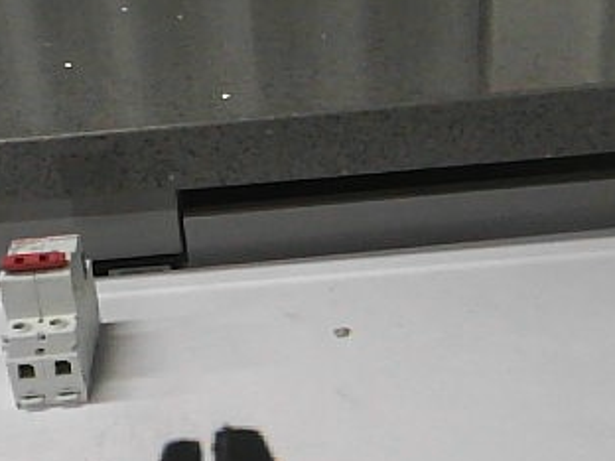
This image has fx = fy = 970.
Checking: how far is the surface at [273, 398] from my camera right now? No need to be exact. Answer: 46 centimetres
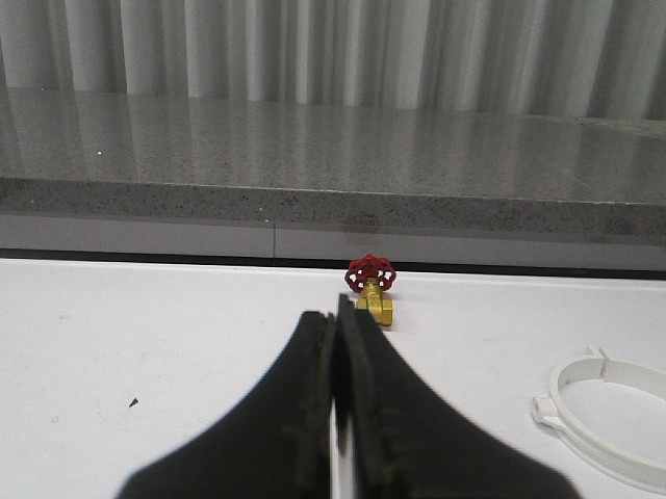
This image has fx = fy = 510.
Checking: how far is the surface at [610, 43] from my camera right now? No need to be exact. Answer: 107 centimetres
